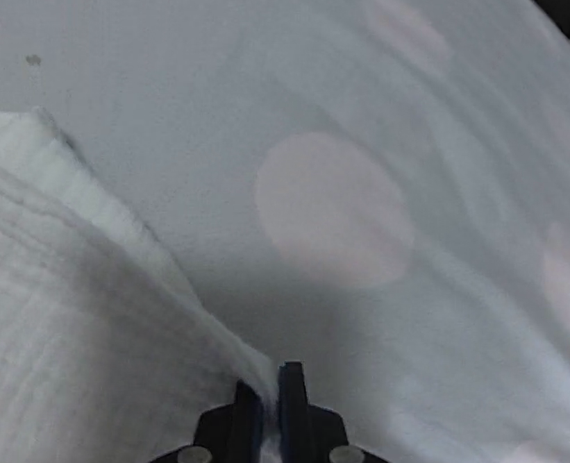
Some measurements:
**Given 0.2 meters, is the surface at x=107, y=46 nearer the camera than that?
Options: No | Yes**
Yes

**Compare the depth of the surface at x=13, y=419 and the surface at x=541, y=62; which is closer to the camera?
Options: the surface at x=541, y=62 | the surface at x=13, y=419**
the surface at x=13, y=419

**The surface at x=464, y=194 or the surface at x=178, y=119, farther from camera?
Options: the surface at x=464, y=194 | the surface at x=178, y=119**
the surface at x=464, y=194

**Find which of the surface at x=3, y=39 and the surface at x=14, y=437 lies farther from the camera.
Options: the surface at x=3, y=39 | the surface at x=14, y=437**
the surface at x=3, y=39

